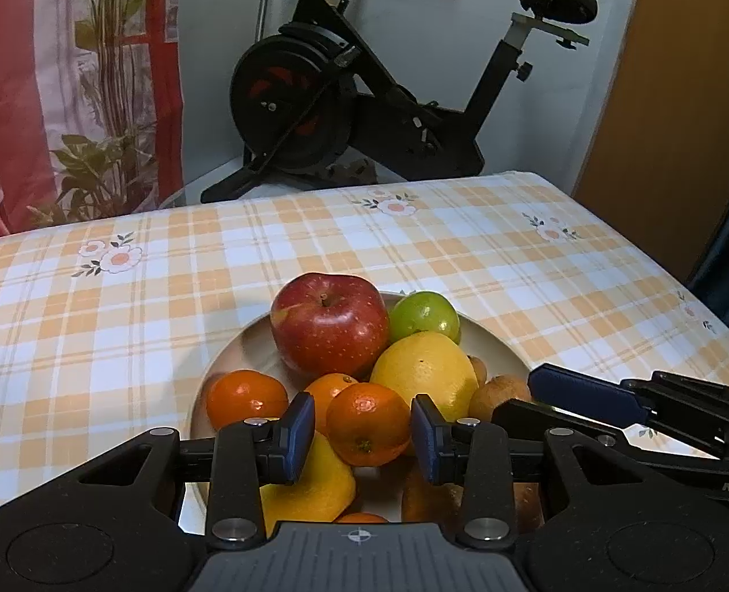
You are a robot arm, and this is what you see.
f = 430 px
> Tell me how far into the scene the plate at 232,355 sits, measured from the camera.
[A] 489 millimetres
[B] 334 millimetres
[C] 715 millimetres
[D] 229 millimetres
D
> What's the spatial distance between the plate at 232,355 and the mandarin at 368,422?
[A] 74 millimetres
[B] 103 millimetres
B
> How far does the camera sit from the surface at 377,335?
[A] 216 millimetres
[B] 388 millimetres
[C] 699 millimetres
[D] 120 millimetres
A
